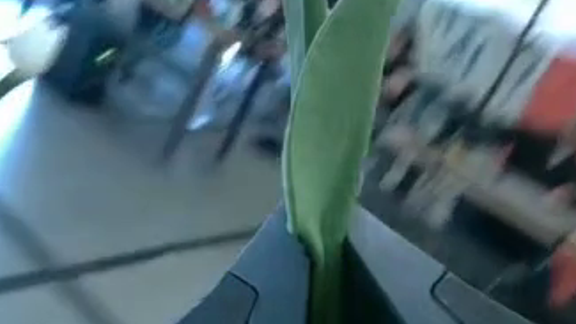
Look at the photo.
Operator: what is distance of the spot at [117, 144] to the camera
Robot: ~3301 mm
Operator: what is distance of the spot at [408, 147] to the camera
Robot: ~2716 mm
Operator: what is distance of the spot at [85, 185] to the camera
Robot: ~2700 mm
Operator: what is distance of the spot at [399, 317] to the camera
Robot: ~67 mm
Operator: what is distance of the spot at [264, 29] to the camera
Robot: ~3540 mm
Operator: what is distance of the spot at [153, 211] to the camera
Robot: ~2774 mm
